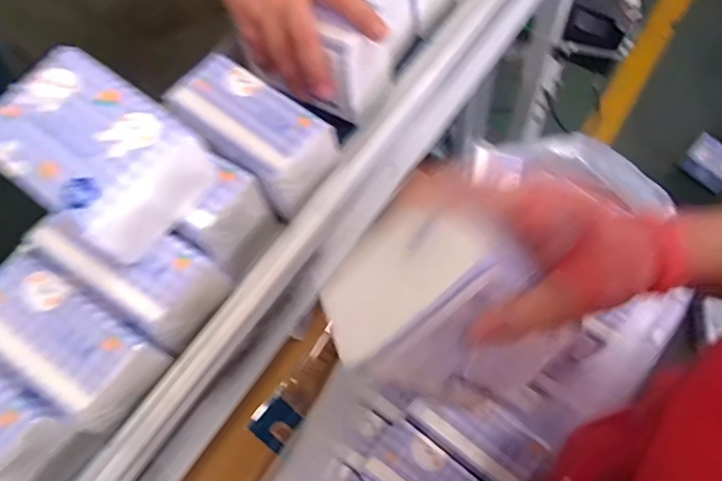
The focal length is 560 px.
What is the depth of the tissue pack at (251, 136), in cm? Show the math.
Opposite edges: (198, 64), (318, 184)
True size: about 13.9 cm
Size in the image = sqrt((318 - 198)^2 + (184 - 64)^2) = 170 px
Depth = focal length * true size / size in the image = 560 * 13.9 / 170 = 45.8 cm
